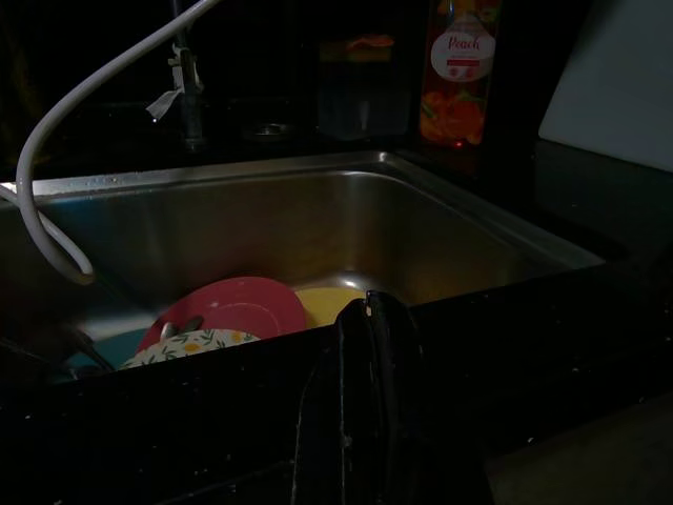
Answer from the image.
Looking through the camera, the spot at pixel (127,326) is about 56.6cm away.
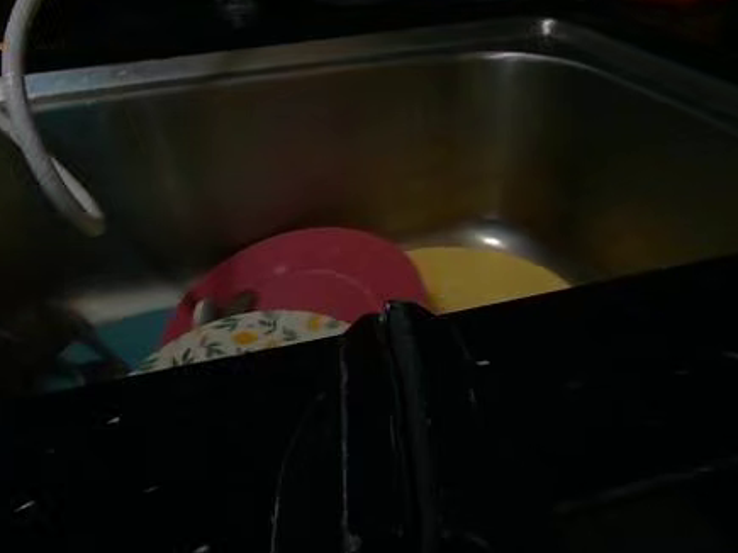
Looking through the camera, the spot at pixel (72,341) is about 53.9cm away.
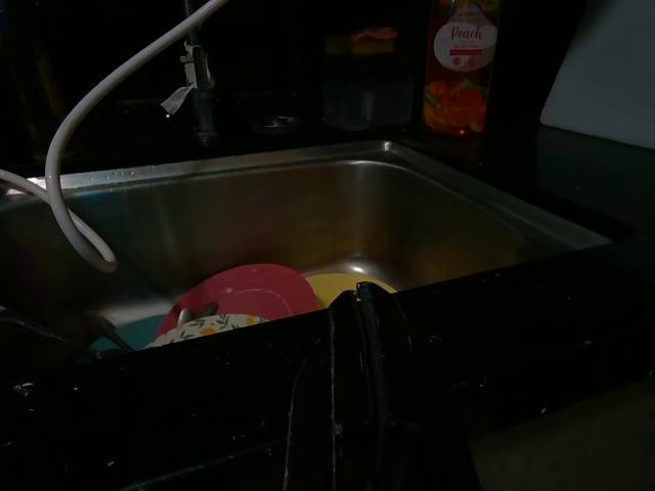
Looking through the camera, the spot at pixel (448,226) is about 49.4cm away.
